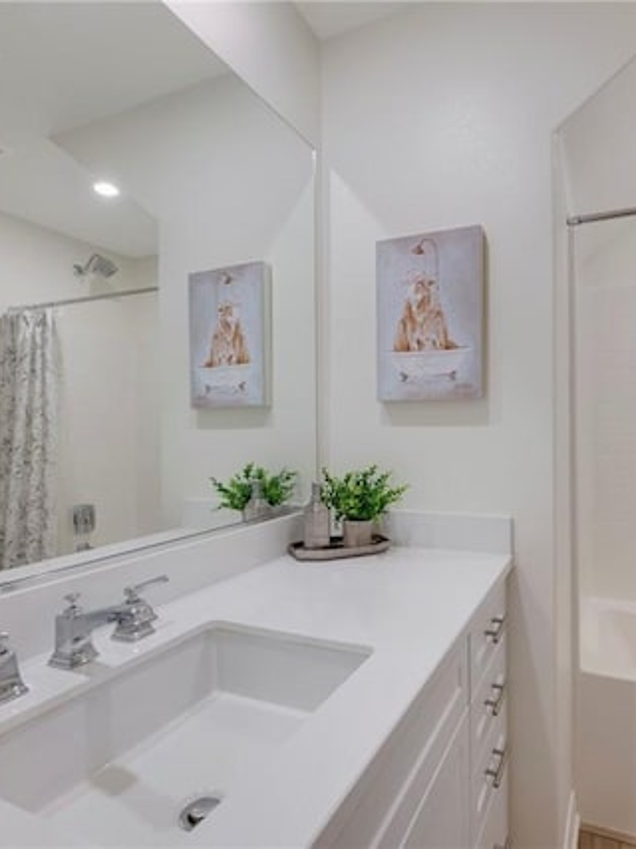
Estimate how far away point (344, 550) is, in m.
1.470
